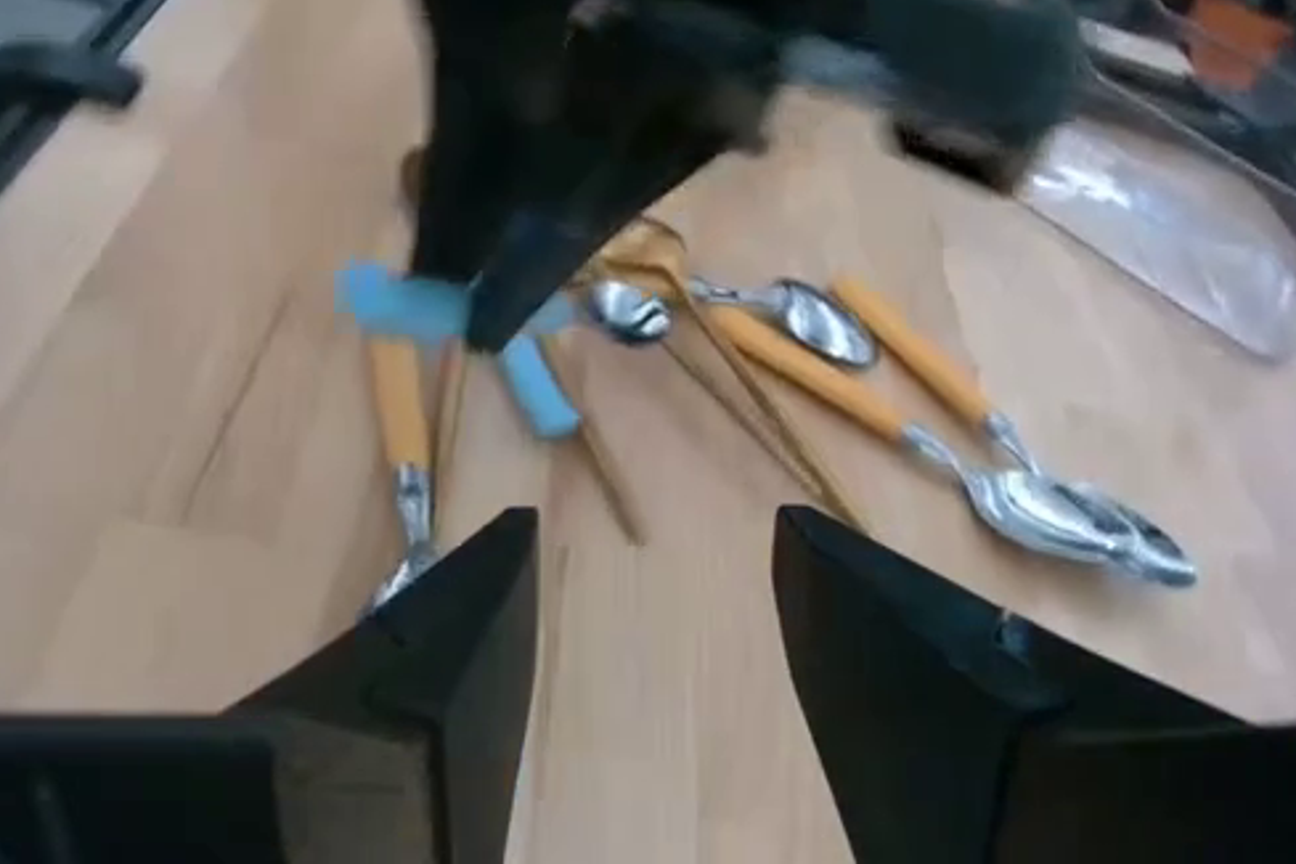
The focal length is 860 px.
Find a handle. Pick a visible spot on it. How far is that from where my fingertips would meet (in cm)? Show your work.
Where the fingertips would meet: at (657, 535), depth ≈ 10.9 cm
Handle: at (952, 385), depth ≈ 38.0 cm
Forward = object depth − fingertip depth = 38.0 − 10.9 = 27.1 cm
Right of the fingertips ≈ 15.8 cm
Down from the fingertips ≈ -2.0 cm
Distance = √(forward² + right² + down²) = √(27.1² + 15.8² + (-2.0)²) = 31.4 cm
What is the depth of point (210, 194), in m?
0.35
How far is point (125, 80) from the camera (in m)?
0.37
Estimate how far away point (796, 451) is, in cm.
34.1
